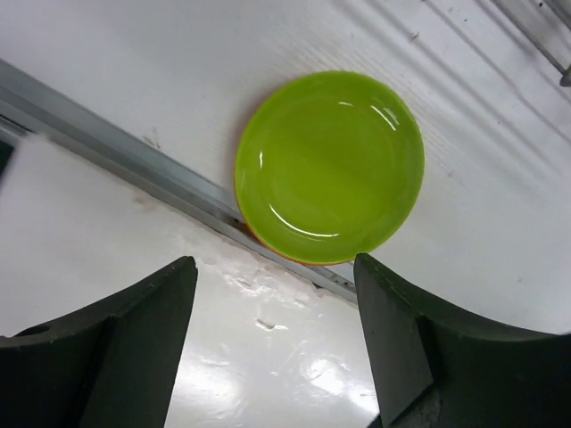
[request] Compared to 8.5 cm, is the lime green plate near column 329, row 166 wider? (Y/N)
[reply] Y
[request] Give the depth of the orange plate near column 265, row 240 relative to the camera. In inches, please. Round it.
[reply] 11 in
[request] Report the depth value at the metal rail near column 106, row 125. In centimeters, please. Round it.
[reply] 26 cm
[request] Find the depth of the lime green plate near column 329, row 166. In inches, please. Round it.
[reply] 11 in
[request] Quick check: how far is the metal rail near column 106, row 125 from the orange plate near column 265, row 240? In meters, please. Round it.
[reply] 0.15 m
